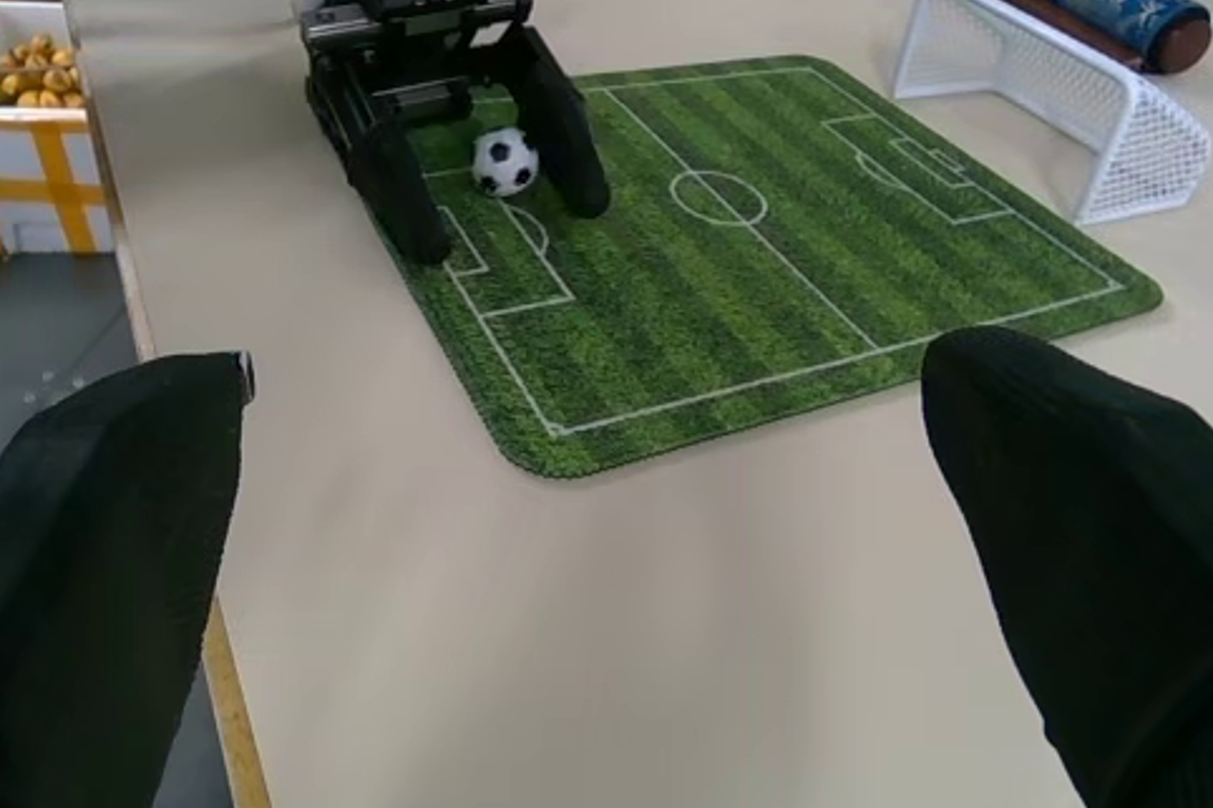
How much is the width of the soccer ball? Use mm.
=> about 21 mm
